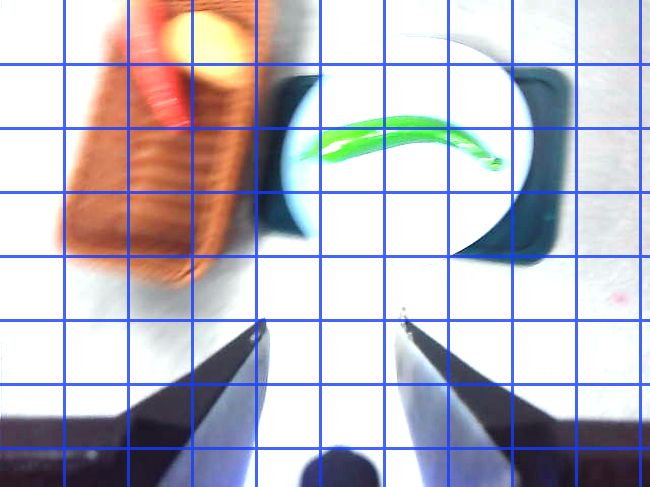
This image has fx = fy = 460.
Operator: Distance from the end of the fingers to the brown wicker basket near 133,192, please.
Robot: 43.8 centimetres
